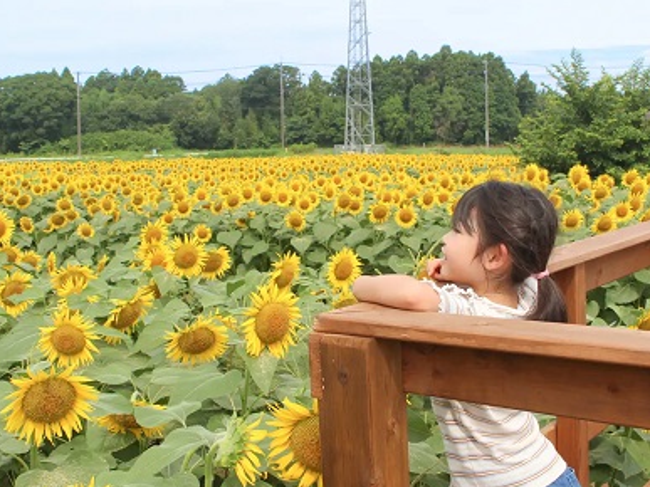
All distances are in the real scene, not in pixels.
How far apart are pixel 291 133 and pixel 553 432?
48241mm

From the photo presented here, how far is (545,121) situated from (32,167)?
7.08 meters

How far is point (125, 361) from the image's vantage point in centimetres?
213

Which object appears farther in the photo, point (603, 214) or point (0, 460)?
point (603, 214)

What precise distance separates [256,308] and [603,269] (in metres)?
0.98

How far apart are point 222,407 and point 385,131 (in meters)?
52.4

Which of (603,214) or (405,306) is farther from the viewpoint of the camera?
(603,214)

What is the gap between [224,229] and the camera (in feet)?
21.0

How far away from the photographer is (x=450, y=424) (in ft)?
5.86

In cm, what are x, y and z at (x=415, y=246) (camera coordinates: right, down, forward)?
(48, 1, 515)

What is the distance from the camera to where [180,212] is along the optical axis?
630 cm

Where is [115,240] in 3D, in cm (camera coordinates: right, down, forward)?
(-142, -2, 658)

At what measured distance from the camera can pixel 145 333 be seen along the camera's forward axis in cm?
218

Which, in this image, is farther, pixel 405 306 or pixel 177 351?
pixel 177 351

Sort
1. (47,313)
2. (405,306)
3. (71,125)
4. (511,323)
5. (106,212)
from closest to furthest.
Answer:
1. (511,323)
2. (405,306)
3. (47,313)
4. (106,212)
5. (71,125)

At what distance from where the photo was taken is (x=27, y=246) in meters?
6.82

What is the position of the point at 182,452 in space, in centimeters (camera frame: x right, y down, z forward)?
(-23, 34, 157)

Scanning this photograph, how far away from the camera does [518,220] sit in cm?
184

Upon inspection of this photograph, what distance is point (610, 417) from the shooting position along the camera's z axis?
130 cm

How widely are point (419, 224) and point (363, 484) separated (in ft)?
13.9

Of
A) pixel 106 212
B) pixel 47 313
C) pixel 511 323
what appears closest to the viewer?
pixel 511 323

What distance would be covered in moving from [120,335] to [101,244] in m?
4.49

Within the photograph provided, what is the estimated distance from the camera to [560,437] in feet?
7.44
